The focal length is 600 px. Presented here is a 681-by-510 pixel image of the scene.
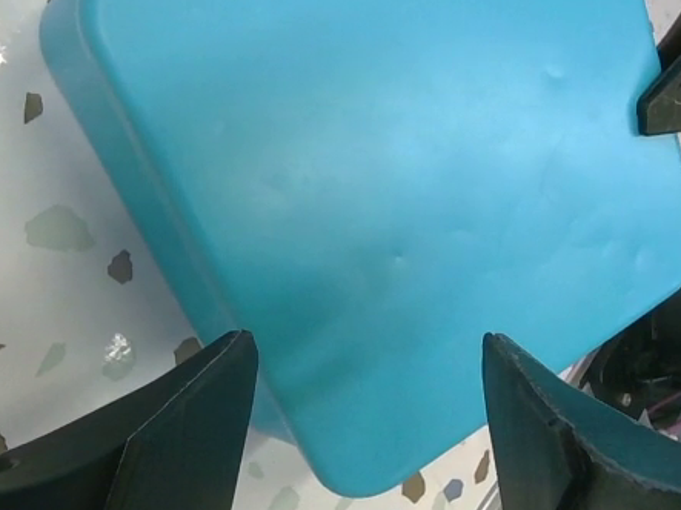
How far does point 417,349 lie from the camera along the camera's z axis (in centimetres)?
19.2

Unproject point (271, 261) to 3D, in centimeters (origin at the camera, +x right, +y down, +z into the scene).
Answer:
(-1.9, 0.2, 16.7)

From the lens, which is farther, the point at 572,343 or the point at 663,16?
the point at 663,16

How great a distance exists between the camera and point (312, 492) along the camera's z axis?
260 millimetres

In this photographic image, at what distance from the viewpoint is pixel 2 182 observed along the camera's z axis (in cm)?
19.0

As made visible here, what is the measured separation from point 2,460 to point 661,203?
0.749ft

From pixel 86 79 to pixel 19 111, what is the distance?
0.041 meters

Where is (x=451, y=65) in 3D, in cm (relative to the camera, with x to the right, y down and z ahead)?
(3.4, -5.8, 17.8)

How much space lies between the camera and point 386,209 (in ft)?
0.582

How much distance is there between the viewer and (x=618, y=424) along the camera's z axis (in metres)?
0.084

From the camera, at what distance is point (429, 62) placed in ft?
0.575

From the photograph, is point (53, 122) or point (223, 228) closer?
point (223, 228)

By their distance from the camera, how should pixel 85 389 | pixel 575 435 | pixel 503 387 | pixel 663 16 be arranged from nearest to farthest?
pixel 575 435 < pixel 503 387 < pixel 85 389 < pixel 663 16

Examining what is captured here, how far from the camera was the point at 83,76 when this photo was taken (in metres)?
0.169

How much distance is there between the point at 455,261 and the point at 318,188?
0.053 metres

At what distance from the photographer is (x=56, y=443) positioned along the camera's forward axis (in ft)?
0.281

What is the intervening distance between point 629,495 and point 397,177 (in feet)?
0.427

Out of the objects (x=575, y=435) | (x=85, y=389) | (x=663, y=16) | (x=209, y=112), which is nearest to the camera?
(x=575, y=435)

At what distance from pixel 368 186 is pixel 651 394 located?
14.80 inches

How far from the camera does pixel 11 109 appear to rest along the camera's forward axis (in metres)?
0.192

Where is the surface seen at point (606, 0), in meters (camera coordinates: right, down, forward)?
(0.094, -0.090, 0.201)

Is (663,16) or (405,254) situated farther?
(663,16)

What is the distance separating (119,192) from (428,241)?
0.106 metres
